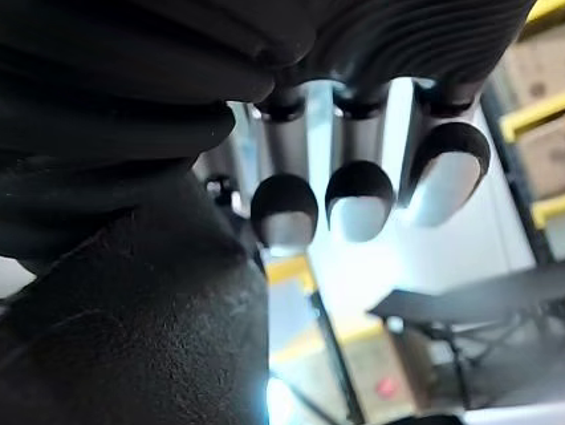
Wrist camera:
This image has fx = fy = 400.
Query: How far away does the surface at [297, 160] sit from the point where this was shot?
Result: about 12.3 centimeters
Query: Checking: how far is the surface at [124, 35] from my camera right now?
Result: about 5.1 centimeters
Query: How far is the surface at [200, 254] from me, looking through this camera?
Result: about 9.9 centimeters
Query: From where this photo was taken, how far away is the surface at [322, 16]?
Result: about 7.3 centimeters
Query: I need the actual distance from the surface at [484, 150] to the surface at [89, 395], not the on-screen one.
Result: about 10.4 centimeters
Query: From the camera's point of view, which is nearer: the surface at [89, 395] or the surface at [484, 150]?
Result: the surface at [89, 395]
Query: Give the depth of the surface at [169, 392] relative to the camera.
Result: about 7.4 centimeters
